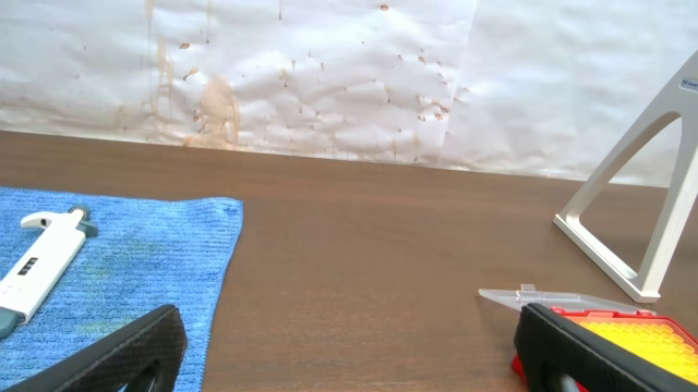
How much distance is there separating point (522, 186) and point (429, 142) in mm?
192

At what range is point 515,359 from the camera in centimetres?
30.2

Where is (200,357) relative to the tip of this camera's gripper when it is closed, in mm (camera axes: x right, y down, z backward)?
(-108, 86, -170)

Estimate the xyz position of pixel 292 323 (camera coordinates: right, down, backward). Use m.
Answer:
(-0.043, 0.111, -0.309)

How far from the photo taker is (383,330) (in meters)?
0.317

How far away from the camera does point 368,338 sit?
0.308m

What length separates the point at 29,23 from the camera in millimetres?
500

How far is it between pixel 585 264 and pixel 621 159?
0.140 metres

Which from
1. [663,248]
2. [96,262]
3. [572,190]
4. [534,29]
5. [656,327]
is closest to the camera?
[656,327]

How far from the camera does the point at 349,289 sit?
35.7cm

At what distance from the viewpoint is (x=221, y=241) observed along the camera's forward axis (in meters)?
0.391

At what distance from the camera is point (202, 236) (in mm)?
391

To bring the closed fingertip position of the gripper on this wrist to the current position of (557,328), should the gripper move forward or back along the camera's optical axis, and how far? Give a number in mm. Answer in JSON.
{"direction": "back", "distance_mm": 20}

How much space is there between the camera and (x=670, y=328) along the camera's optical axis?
28.3cm

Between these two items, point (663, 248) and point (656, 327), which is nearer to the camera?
point (656, 327)

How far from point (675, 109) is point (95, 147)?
0.762 metres

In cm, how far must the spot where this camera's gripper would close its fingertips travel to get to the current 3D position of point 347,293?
26.1

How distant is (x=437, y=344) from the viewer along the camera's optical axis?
31.2 cm

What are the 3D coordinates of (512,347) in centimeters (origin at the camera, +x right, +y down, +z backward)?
(15.5, 13.7, -32.0)

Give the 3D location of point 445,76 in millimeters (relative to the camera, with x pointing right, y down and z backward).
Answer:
(174, -202, -591)

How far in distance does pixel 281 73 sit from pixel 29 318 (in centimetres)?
43.8

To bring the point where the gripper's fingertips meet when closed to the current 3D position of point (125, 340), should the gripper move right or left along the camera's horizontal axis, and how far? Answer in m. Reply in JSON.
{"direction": "left", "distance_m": 0.048}

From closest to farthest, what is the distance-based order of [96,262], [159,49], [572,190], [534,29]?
[96,262], [159,49], [534,29], [572,190]

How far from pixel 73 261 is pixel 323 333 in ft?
0.808

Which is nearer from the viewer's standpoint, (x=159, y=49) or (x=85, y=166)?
(x=85, y=166)

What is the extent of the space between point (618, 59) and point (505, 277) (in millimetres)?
491

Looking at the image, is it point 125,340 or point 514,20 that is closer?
point 125,340
